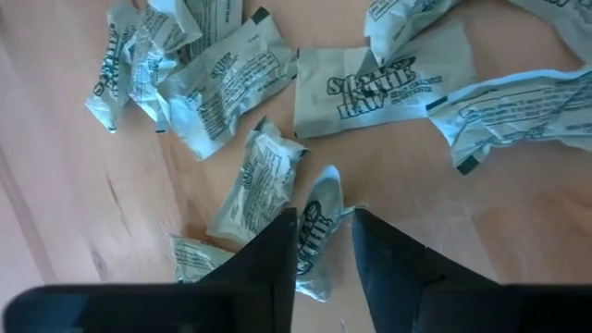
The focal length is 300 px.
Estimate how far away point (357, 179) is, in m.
0.11
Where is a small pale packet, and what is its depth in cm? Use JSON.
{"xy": [260, 195], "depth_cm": 11.7}
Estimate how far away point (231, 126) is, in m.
0.12
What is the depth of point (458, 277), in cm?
6.0
